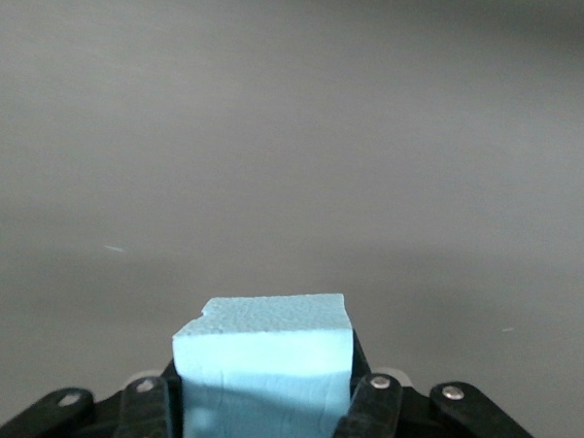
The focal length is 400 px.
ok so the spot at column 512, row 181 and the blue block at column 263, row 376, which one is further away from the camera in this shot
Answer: The spot at column 512, row 181.
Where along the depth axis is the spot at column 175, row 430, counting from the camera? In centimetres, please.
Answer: Around 12.4 cm.
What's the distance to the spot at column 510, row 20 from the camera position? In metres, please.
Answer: Around 0.380 m.
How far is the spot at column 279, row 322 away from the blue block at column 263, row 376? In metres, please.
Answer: Around 0.019 m.
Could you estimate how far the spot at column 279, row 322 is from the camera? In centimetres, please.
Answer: Around 13.9 cm.
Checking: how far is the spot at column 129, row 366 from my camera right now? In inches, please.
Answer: Around 17.0 in.
